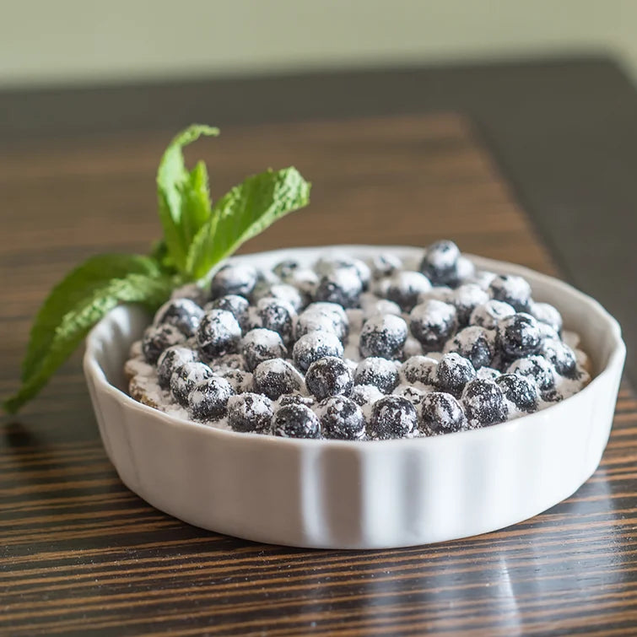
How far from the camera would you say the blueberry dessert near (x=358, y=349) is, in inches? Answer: It's about 16.2 in away.
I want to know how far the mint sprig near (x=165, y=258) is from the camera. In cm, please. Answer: The depth is 46.7 cm.
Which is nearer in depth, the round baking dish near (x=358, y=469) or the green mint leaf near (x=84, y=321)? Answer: The round baking dish sits closer.
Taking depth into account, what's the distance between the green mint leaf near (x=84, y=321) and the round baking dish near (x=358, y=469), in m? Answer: That's roughly 0.106 m.
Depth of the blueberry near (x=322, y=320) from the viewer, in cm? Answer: I'd say 40.9 cm.
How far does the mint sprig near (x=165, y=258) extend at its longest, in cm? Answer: Somewhere around 10.5 cm.
